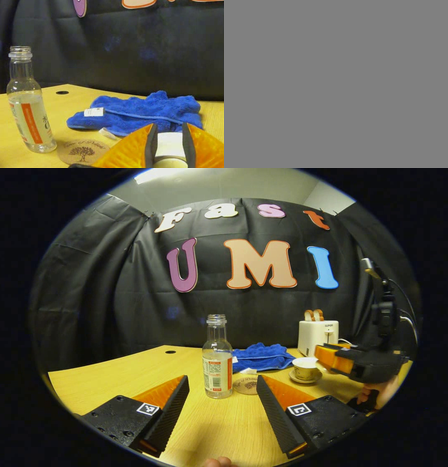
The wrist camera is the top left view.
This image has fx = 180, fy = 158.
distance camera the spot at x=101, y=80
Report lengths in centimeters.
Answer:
72.5 cm.
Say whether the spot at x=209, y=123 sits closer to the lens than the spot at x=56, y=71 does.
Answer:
Yes.
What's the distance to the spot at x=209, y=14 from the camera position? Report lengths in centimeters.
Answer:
39.2 cm.
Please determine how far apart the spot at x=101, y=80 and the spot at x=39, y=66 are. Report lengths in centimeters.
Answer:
42.0 cm.
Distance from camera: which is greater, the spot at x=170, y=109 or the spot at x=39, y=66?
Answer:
The spot at x=39, y=66.
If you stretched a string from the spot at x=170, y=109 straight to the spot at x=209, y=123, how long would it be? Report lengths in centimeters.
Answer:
12.5 cm.
